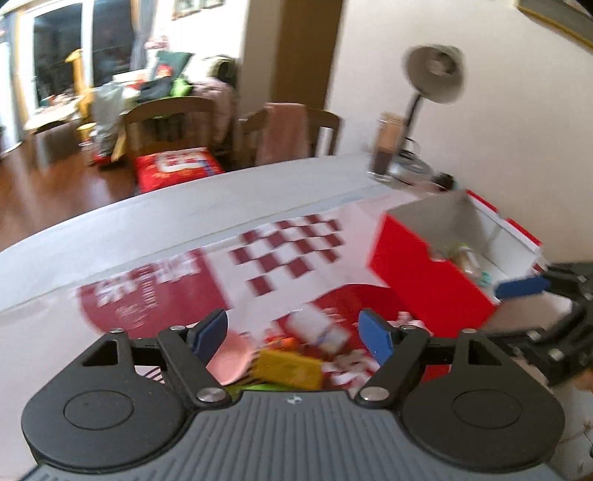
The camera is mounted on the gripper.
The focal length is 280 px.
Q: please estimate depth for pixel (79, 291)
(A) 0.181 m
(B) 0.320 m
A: (B) 0.320 m
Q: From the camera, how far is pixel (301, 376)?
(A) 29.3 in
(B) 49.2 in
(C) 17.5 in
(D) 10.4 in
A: (D) 10.4 in
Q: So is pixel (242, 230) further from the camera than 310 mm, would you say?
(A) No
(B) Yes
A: (B) Yes
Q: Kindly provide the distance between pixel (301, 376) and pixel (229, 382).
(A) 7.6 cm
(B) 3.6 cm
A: (A) 7.6 cm
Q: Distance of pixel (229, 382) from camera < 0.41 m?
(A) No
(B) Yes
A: (B) Yes
